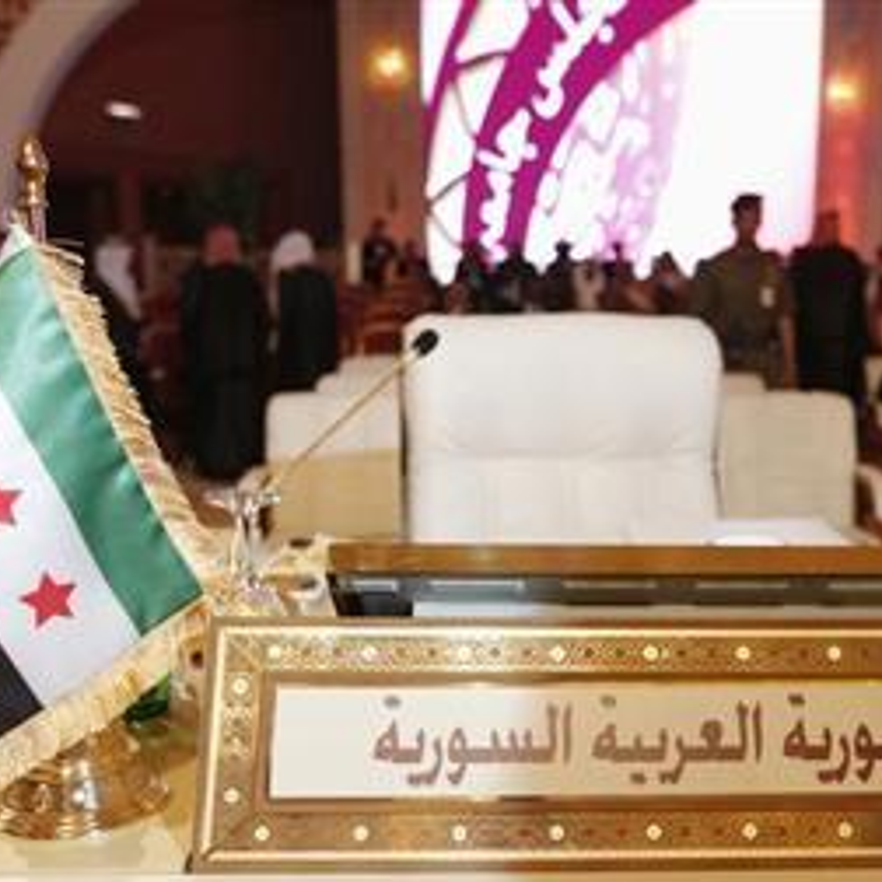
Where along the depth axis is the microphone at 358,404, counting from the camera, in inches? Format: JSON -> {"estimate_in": 64.8}
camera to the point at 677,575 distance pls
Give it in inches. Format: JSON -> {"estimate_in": 54.6}
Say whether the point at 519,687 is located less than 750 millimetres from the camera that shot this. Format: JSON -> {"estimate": false}
